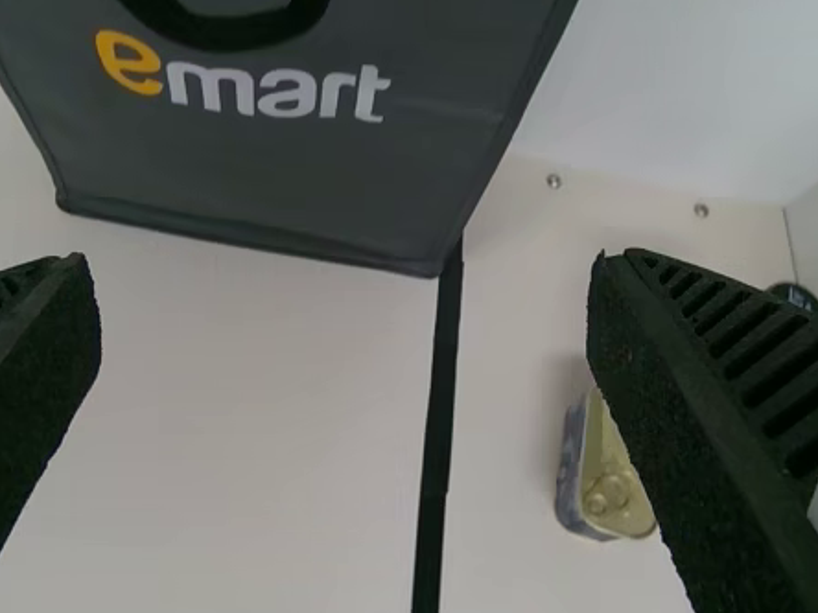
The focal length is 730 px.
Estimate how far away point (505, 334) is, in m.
0.558
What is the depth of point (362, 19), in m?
0.323
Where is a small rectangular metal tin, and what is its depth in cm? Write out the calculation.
Pixel: (616, 494)
Endpoints: (565, 421), (616, 537)
Size in the image = √((616 - 565)² + (537 - 421)²) = 127 px
True size ≈ 8.6 cm
Depth = focal length × true size / size in the image = 730 × 8.6 / 127 = 49.4 cm
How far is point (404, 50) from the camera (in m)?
0.341
